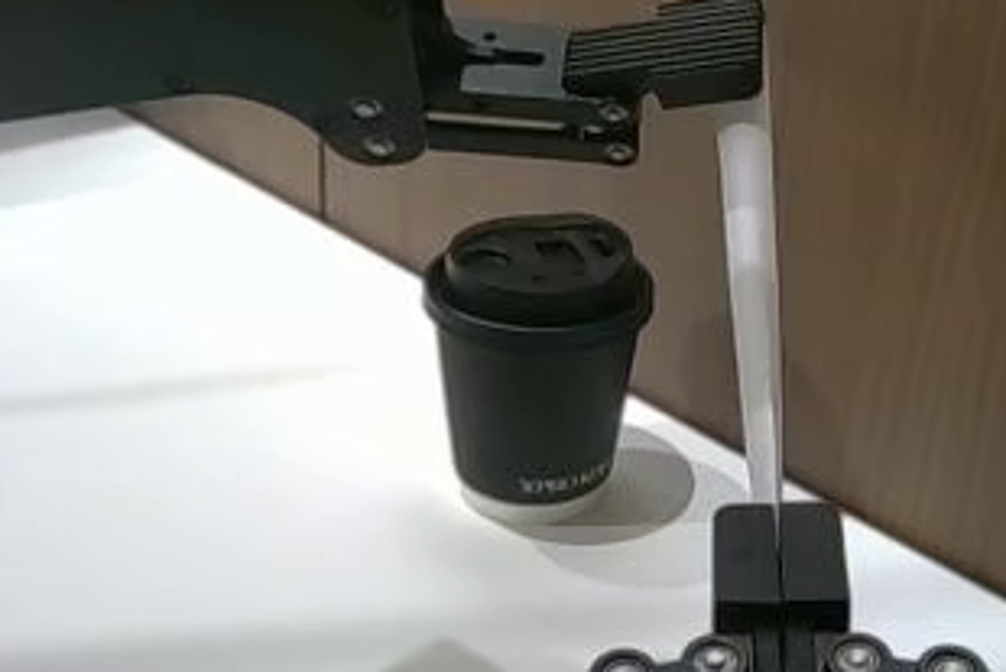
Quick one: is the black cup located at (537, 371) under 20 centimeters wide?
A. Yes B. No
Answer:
A. Yes
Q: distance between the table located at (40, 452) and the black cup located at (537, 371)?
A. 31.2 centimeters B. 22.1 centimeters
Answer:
B. 22.1 centimeters
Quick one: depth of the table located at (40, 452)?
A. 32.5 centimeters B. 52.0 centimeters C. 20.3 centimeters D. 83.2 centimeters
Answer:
B. 52.0 centimeters
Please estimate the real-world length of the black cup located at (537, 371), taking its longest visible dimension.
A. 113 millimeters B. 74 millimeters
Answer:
A. 113 millimeters
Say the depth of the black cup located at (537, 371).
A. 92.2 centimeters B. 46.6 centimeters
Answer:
B. 46.6 centimeters
